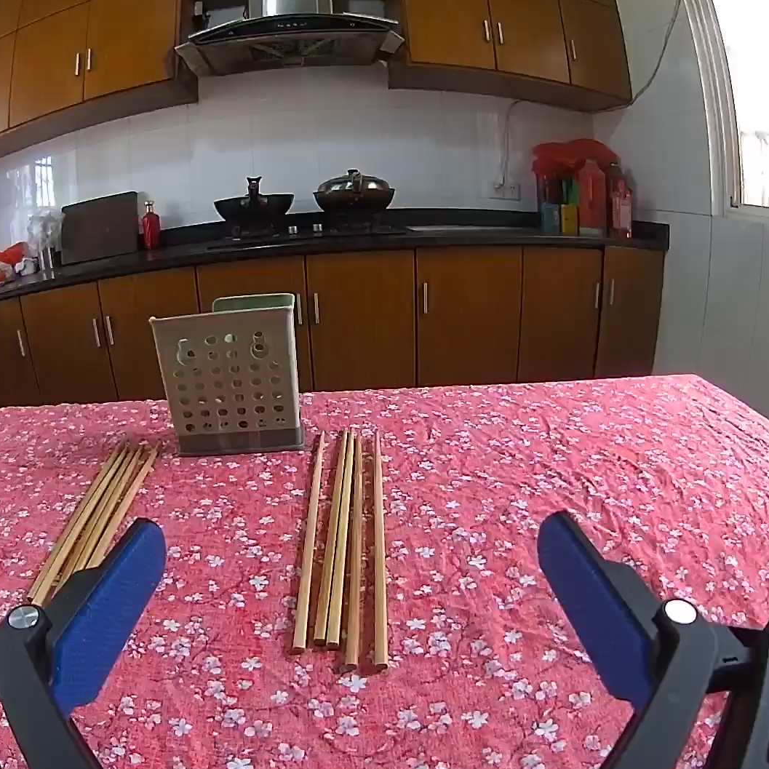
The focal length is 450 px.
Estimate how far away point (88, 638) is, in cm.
6.5
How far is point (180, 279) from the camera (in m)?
1.479
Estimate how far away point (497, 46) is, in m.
1.434
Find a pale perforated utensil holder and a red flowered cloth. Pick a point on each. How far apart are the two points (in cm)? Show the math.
Pale perforated utensil holder: pixel (230, 359), depth: about 40.9 cm
Red flowered cloth: pixel (242, 750), depth: about 16.5 cm
Difference in the image plane: about 21.5 cm
Depth difference = 40.9 - 16.5 = 24.4 cm
Total distance = sqrt(difference in the image plane^2 + depth difference^2) = sqrt(21.5^2 + 24.4^2) = 32.5 cm
